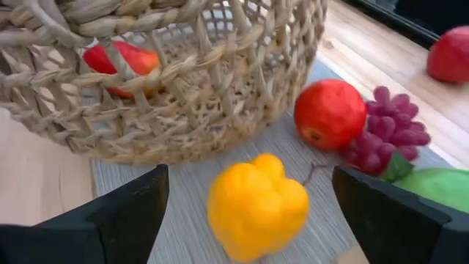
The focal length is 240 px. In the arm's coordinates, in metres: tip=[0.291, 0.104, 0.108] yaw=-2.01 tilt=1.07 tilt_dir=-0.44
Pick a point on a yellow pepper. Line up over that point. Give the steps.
Yellow pepper: pixel (258, 204)
Going straight down, the gripper lands at: (248, 222)
Offset right in the image ~ 0.006 m
Offset up in the image ~ 0.010 m
Image right, in the arm's axes = (cos(yaw), sin(yaw)) = (cos(-2.01), sin(-2.01)) = (-0.425, -0.905)
Image up, in the arm's axes = (-sin(yaw), cos(yaw)) = (0.905, -0.425)
Move = offset right * image right + offset up * image up = 0.006 * (-0.425, -0.905) + 0.010 * (0.905, -0.425) = (0.007, -0.010) m
New position = tip + move = (0.291, 0.104) + (0.007, -0.010) = (0.298, 0.094) m
Distance to move = sqrt(0.007**2 + (-0.010)**2) = 0.012 m
Already lined up (within 0.02 m)? 0.012 < 0.02, so yes
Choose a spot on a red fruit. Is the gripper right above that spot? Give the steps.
Red fruit: pixel (330, 105)
Going straight down, the gripper lands at: (248, 222)
Offset right in the image ~ 0.084 m
Offset up in the image ~ 0.113 m
Image right, in the arm's axes = (cos(yaw), sin(yaw)) = (cos(-2.01), sin(-2.01)) = (-0.425, -0.905)
Image up, in the arm's axes = (-sin(yaw), cos(yaw)) = (0.905, -0.425)
Move = offset right * image right + offset up * image up = 0.084 * (-0.425, -0.905) + 0.113 * (0.905, -0.425) = (0.067, -0.124) m
New position = tip + move = (0.291, 0.104) + (0.067, -0.124) = (0.358, -0.020) m
Distance to move = sqrt(0.067**2 + (-0.124)**2) = 0.141 m
Lined up (within 0.02 m)? 0.141 >= 0.02, so no
